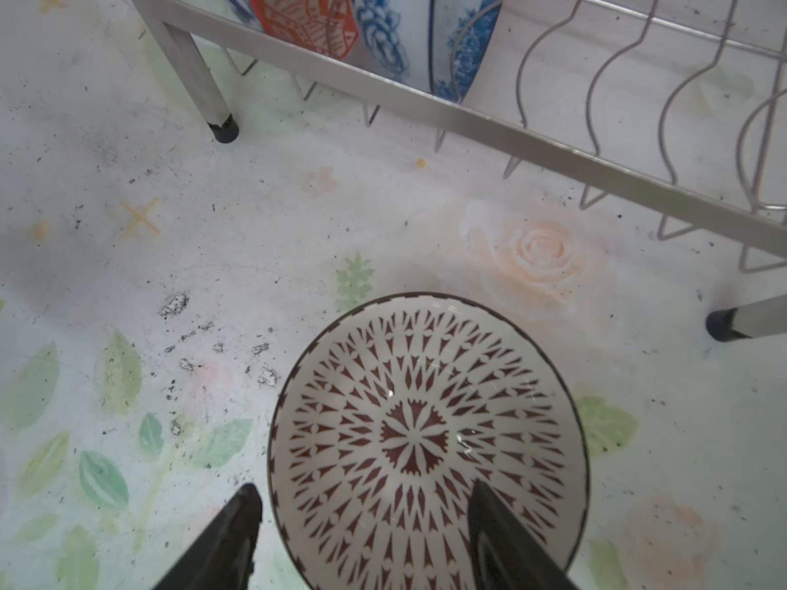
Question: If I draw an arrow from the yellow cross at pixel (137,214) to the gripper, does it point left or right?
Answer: right

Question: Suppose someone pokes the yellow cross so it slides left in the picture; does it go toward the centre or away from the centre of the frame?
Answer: away from the centre

